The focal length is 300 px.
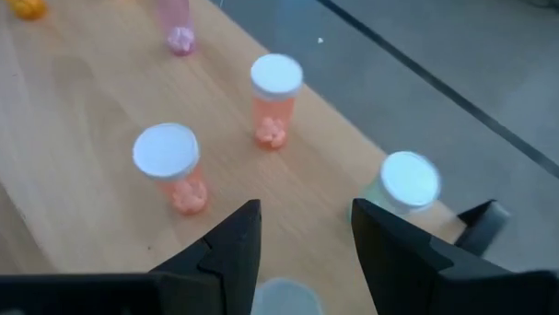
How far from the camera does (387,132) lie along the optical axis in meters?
1.419

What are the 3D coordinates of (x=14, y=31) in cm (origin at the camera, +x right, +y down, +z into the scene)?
(-20.4, -9.6, 23.0)

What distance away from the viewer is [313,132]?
21.0 cm

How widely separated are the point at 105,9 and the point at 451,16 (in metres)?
2.193

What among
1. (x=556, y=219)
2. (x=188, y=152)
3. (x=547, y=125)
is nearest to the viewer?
(x=188, y=152)

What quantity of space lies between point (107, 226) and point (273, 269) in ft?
0.320

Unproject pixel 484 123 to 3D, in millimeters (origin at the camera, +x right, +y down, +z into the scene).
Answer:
(1045, -171, 1494)

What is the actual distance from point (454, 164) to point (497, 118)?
0.421 m

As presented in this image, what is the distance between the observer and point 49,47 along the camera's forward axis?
226 millimetres

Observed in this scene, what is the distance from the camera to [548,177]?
137.8 centimetres

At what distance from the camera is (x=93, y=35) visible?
0.771 feet

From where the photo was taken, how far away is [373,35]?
1.728 meters

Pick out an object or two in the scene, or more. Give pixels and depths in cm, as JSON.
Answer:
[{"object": "pale green bottle", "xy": [405, 185], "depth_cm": 12.8}]

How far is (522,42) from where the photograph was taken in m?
1.810

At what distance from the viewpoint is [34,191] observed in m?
0.175

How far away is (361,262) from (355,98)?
1486 millimetres

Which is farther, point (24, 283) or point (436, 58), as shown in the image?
point (436, 58)

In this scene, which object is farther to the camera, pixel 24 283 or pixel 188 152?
pixel 188 152
